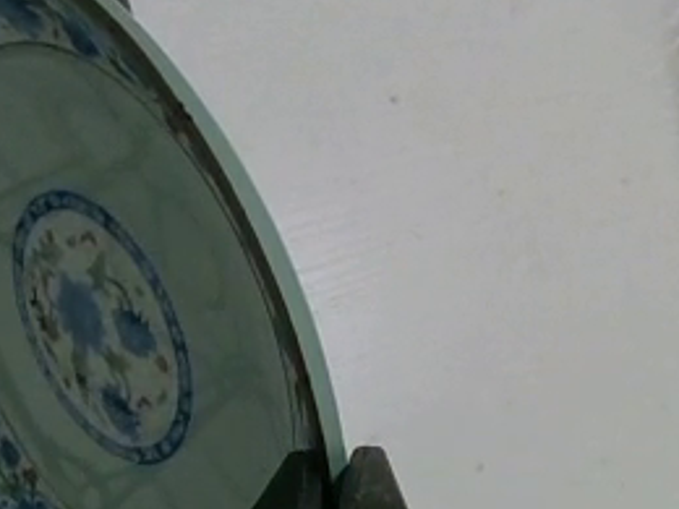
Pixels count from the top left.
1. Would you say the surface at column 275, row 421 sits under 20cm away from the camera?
Yes.
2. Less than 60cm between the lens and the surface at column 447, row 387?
Yes.
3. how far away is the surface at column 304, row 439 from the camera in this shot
15.1cm.
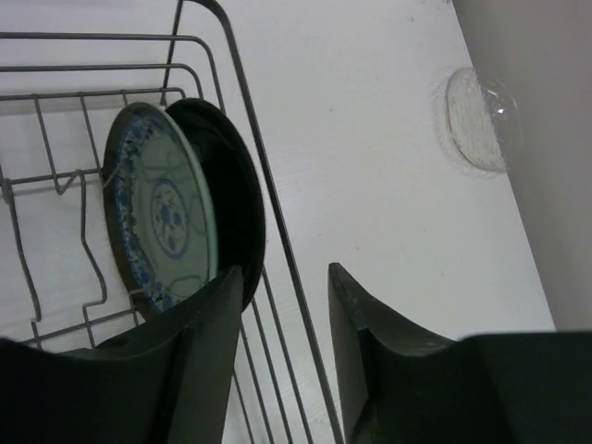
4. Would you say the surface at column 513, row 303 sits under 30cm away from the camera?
No.
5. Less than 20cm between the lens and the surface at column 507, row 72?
No.
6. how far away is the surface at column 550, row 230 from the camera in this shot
53.3cm.
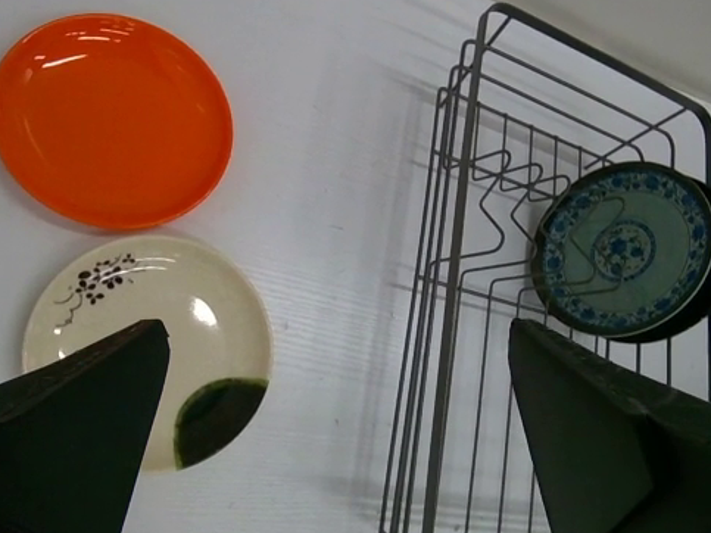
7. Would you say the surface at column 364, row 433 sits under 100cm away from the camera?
Yes.
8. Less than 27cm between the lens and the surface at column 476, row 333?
No.
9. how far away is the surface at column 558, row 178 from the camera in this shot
56.2cm.
